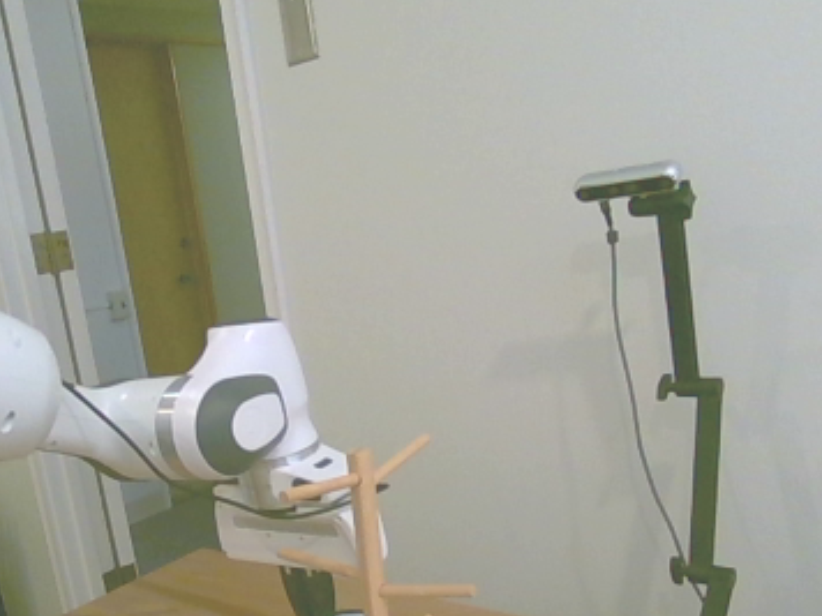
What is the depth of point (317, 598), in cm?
92.5
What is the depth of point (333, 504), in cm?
84.6
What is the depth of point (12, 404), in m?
0.588
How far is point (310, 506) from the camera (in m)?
0.859
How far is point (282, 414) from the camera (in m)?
0.822
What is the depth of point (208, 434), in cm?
76.1
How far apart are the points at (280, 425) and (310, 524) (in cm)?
11.9
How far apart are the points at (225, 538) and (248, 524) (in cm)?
4.1
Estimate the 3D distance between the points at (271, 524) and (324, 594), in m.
0.089
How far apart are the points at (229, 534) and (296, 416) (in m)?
0.173
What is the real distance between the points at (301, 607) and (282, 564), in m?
0.050
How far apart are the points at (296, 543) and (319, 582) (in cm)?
4.9
